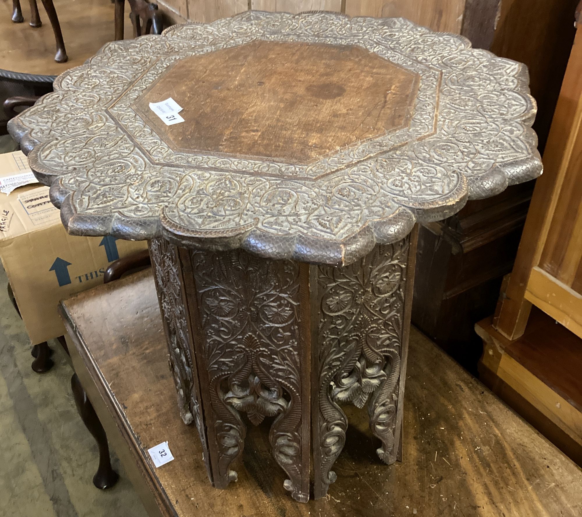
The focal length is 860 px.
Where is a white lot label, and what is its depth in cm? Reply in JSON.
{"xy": [167, 111], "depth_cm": 105.2}
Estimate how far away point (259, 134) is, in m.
1.00
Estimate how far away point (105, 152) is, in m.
0.98
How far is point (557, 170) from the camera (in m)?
1.17
